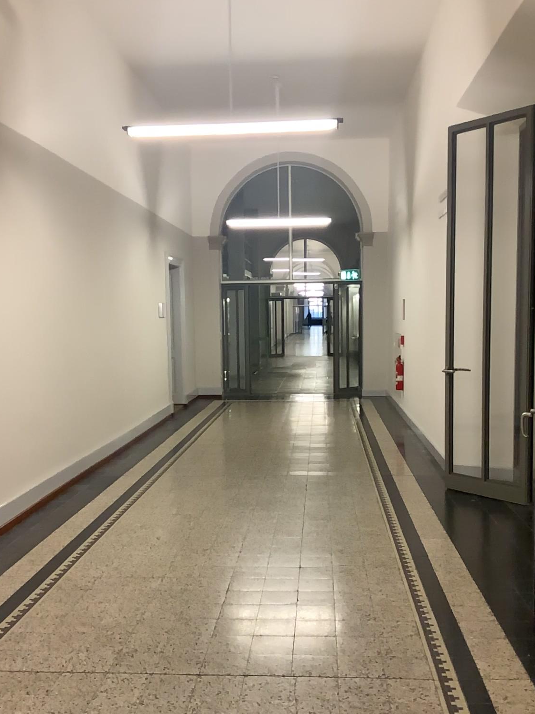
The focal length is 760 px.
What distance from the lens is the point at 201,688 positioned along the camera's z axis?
10.1 feet

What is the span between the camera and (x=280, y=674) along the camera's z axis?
10.5ft

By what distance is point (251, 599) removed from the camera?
13.3ft

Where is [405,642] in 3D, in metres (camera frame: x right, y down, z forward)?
(0.64, 1.33, 3.51)

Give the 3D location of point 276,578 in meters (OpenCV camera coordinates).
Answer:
(0.05, 1.27, 4.36)

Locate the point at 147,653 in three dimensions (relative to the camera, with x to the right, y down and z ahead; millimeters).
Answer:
(-543, 1343, 3420)

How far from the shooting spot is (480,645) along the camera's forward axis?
345 cm

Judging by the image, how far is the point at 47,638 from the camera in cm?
357

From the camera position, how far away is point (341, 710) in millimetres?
2910

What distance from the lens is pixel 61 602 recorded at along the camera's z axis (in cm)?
401

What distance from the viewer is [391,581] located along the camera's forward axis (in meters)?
4.29

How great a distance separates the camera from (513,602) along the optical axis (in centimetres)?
396
